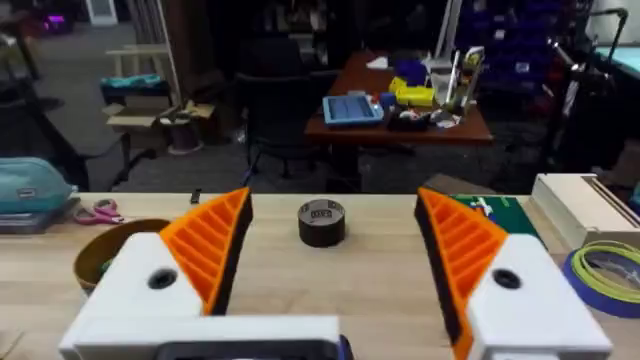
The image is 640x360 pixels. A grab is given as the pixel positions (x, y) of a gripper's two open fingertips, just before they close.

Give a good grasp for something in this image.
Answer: [[297, 226], [346, 223]]

